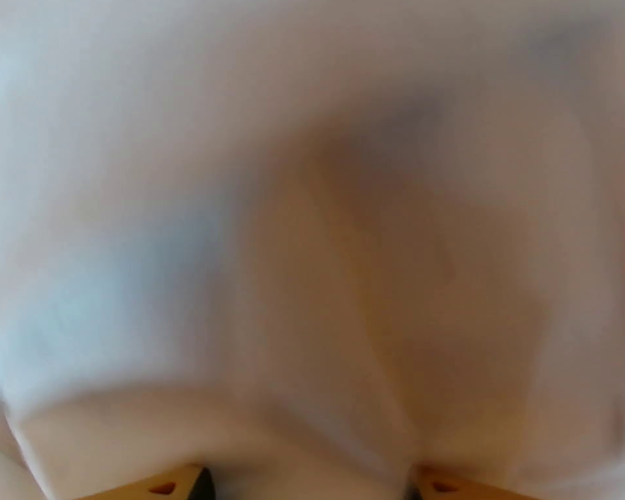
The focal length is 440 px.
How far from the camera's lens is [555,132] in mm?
64

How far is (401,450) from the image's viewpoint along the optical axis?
0.080 meters

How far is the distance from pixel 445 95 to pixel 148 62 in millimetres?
56

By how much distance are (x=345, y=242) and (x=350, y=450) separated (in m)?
0.042

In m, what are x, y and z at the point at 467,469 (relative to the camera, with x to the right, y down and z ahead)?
(0.033, 0.045, 0.078)

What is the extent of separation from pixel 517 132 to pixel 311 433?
6.8cm

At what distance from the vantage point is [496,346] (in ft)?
0.245

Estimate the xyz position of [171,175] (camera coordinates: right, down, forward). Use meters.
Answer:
(-0.027, -0.014, 0.080)

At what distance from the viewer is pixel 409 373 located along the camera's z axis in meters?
0.079

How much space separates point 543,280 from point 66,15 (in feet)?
0.384

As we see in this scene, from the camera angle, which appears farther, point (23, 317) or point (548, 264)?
point (23, 317)

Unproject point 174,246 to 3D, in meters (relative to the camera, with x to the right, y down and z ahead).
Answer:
(-0.027, -0.001, 0.084)

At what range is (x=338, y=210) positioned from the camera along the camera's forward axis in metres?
0.076

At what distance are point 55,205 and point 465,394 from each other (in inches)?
3.87

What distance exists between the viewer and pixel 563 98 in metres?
0.063

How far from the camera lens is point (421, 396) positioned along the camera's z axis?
7.9 centimetres

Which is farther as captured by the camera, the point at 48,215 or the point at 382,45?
the point at 48,215

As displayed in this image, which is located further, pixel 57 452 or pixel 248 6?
pixel 57 452

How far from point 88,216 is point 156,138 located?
25 mm

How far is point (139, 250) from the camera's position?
0.282 ft

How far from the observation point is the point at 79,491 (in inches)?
3.84
